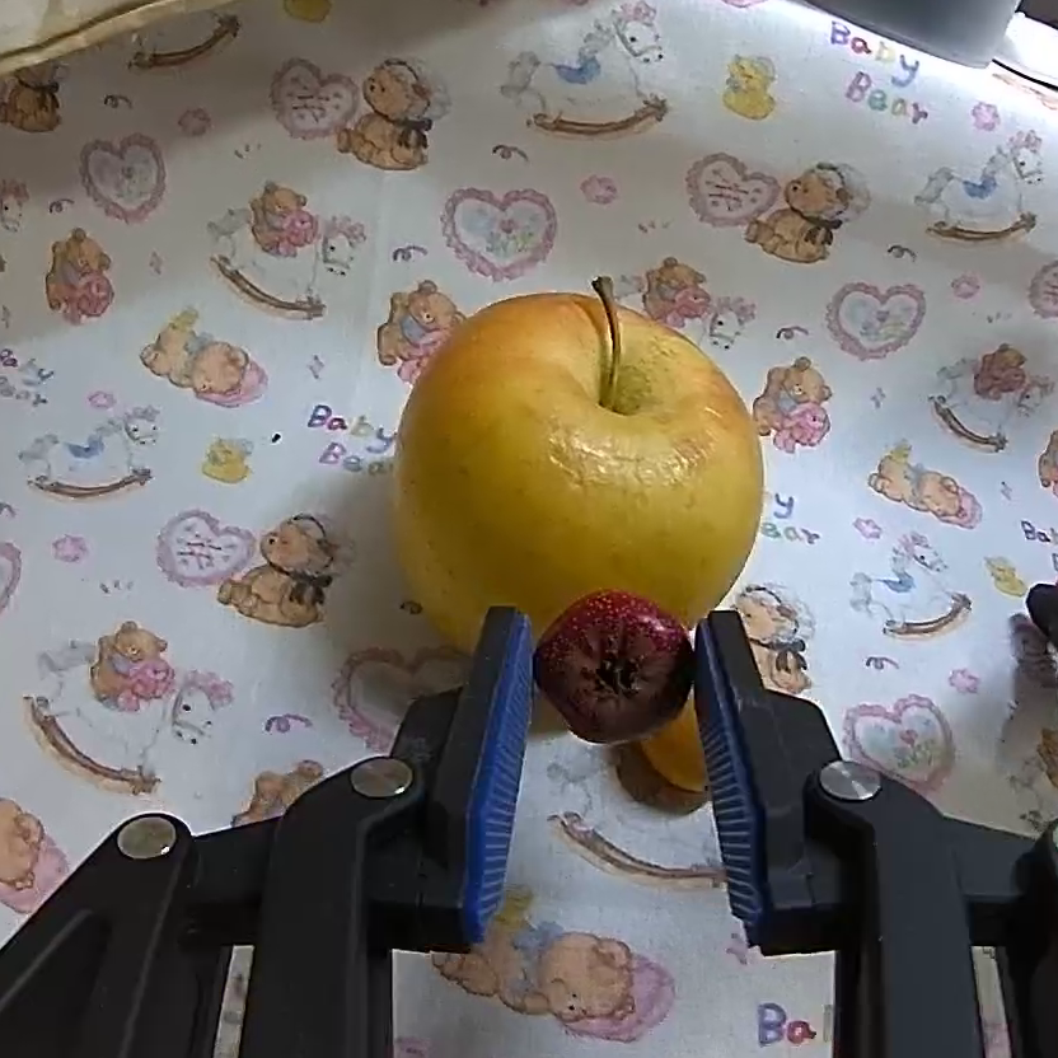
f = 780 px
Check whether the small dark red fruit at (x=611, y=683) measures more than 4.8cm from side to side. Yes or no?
No

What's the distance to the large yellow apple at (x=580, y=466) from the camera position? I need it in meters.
About 0.151m

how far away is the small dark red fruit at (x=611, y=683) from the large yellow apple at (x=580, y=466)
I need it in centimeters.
About 4.6cm

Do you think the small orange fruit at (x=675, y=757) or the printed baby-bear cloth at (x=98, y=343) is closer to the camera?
The small orange fruit

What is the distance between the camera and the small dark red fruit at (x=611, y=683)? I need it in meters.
About 0.120m

